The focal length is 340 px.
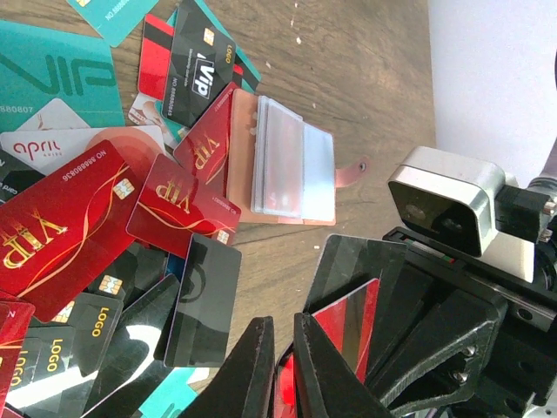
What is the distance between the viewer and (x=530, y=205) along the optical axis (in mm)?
124

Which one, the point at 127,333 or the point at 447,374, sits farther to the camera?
the point at 127,333

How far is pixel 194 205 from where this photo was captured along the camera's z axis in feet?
0.77

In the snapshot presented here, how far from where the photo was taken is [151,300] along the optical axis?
0.20 m

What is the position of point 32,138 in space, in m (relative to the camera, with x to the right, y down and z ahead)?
(-0.124, -0.036, 0.167)

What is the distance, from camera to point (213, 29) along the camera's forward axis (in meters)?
0.26

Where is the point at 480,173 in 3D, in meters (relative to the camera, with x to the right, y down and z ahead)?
(0.077, -0.015, 0.131)

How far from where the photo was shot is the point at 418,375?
0.494ft

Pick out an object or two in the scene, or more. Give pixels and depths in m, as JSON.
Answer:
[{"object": "teal VIP card", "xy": [52, 78], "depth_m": 0.176}, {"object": "card holder", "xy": [286, 165], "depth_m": 0.300}]

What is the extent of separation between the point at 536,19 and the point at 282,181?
0.69m

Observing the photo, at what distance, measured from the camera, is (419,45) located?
0.66 metres

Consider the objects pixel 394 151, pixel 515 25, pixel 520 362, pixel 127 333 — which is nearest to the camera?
pixel 520 362

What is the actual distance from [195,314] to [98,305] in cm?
6.4

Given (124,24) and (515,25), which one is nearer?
(124,24)

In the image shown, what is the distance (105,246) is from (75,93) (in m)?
0.09

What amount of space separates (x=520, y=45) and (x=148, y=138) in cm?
76.7

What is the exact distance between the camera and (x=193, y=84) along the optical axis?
243mm

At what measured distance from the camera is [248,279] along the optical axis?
0.28 m
